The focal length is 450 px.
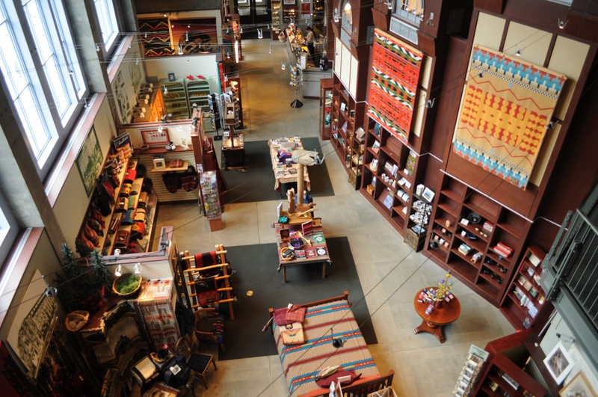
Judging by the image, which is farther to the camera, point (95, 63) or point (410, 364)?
point (95, 63)

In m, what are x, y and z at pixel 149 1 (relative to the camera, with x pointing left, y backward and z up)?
(4.46, -13.26, 5.87)

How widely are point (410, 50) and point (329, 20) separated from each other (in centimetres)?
800

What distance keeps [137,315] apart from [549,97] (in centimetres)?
667

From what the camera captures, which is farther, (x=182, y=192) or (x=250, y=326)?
(x=182, y=192)

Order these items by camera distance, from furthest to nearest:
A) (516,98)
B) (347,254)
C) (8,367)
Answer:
(347,254), (516,98), (8,367)

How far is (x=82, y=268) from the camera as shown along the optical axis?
6711mm

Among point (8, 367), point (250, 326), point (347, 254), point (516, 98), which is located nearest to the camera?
point (8, 367)

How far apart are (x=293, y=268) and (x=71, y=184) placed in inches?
176

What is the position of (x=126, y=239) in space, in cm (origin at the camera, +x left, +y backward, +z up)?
(330, -853, -79)

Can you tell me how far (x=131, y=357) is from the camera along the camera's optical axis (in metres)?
6.98

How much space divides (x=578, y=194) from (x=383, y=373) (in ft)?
13.2

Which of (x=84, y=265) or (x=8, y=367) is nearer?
(x=8, y=367)

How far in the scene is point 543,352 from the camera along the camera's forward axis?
245 inches

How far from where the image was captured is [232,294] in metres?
8.57

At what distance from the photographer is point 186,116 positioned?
547 inches

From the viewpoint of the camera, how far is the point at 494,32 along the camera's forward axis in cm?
635

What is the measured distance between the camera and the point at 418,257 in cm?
944

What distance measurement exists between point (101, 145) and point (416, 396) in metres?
7.32

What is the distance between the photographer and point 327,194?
37.1 feet

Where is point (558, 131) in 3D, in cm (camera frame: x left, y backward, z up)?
(-352, -605, 90)

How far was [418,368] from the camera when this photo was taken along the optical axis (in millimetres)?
7344

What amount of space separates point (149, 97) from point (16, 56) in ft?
18.9
